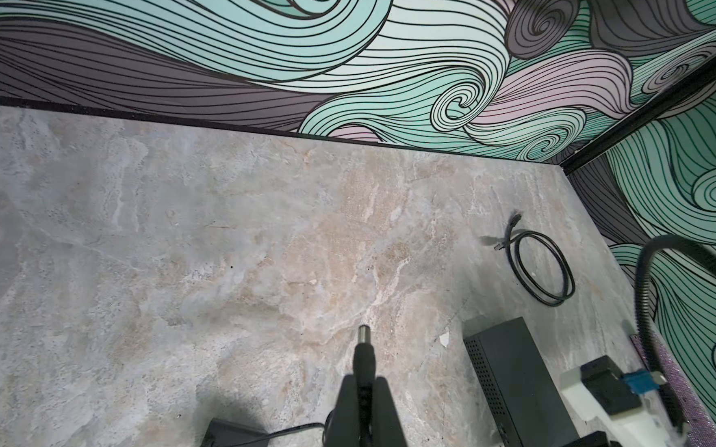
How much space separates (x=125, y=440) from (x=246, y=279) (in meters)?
0.149

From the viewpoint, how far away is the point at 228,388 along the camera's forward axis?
0.252m

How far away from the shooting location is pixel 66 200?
0.888 feet

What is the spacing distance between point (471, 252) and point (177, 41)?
1.576 ft

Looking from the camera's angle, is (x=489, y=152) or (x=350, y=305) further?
(x=489, y=152)

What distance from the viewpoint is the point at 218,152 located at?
35.8 centimetres

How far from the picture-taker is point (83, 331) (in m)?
0.233

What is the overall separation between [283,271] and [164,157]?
0.190 meters

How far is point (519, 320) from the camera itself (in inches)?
15.58

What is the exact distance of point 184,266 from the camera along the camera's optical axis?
0.284 m

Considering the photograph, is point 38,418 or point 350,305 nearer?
point 38,418

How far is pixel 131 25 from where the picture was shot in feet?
0.946

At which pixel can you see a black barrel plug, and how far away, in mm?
[363, 352], 100 mm

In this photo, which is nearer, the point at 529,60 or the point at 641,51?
the point at 529,60

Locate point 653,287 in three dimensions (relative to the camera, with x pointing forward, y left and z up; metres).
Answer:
(0.632, -0.694, -0.140)

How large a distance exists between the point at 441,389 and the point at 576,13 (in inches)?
20.85

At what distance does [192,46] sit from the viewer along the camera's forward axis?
31.9 centimetres

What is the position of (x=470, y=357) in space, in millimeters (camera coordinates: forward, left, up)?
(364, -153, -169)
